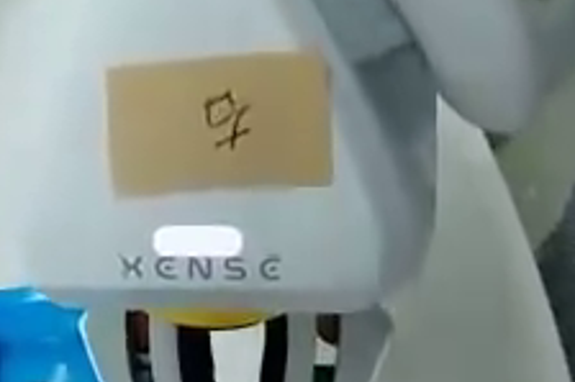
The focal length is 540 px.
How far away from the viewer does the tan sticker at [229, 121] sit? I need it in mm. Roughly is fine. 59
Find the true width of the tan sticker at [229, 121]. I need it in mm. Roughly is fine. 15
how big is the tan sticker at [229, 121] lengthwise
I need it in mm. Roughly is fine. 25
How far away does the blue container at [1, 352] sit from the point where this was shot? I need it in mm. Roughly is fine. 297
